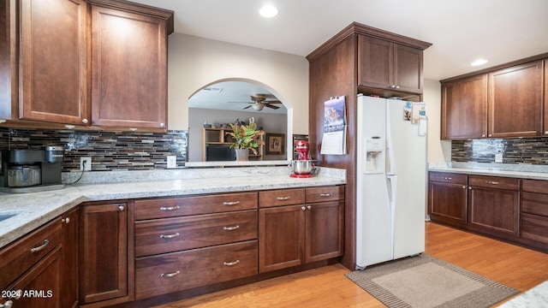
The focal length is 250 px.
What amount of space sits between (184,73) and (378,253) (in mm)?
2554

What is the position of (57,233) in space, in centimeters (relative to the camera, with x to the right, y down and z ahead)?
(-113, 42, 131)

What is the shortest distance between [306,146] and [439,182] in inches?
94.6

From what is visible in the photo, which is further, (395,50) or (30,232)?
(395,50)

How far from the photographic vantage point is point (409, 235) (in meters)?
2.54

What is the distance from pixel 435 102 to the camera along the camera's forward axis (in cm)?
401

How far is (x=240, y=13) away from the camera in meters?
2.08

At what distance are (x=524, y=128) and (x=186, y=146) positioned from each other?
4.01 metres

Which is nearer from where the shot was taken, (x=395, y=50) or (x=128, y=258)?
(x=128, y=258)

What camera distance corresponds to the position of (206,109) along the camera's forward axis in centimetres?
706

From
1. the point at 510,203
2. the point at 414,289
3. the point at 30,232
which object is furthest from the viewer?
the point at 510,203

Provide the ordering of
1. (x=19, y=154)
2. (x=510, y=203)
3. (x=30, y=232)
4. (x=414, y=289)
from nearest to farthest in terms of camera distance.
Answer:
(x=30, y=232), (x=19, y=154), (x=414, y=289), (x=510, y=203)

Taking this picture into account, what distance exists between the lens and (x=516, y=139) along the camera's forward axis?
135 inches

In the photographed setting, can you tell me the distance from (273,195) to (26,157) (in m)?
1.72

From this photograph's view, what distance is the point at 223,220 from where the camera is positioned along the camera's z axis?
6.38ft

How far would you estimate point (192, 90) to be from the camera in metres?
2.47

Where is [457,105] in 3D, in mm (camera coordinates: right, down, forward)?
(2795, -736, 3814)

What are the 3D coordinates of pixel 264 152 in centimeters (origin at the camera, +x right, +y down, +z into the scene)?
(-30, -4, 753)

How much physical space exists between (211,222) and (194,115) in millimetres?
5595

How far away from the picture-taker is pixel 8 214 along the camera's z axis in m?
1.22

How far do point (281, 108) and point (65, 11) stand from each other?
17.8 feet

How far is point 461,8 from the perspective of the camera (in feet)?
6.53

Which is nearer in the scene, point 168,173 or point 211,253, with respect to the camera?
point 211,253
